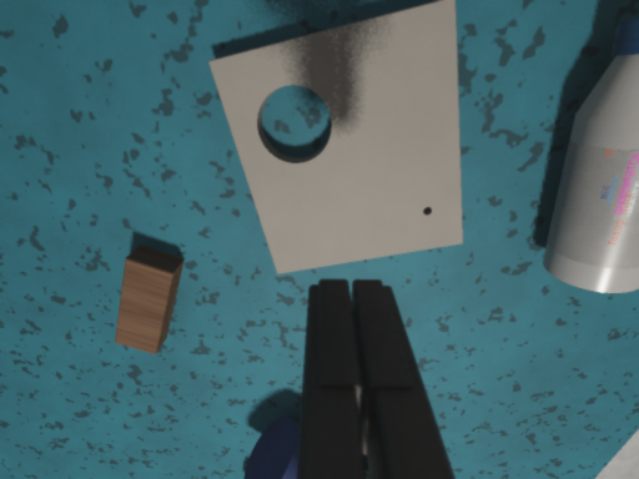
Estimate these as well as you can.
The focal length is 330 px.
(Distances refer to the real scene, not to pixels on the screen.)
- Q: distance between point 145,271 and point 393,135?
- 6.8 inches
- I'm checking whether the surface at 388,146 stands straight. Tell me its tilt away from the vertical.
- 90°
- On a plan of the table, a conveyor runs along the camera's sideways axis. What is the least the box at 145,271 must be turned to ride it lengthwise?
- 69°
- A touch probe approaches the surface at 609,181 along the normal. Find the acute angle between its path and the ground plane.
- 45°
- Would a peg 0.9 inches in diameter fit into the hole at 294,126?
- Yes
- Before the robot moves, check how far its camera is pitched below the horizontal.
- 63°
